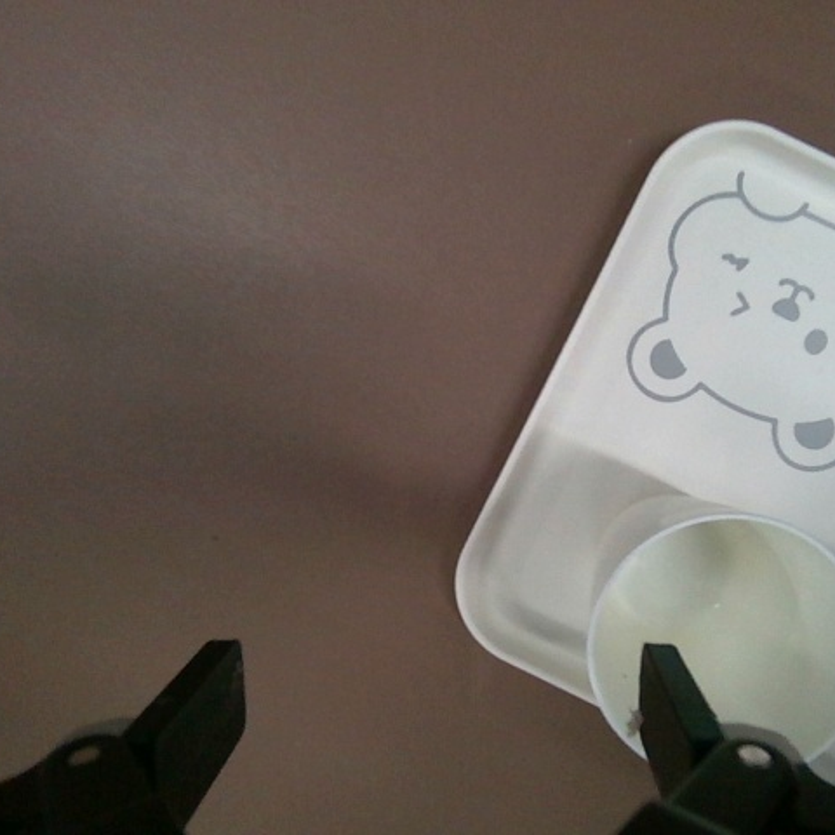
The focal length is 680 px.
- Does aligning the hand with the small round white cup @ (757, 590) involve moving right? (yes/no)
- yes
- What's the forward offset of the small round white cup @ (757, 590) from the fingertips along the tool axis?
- about 83 mm
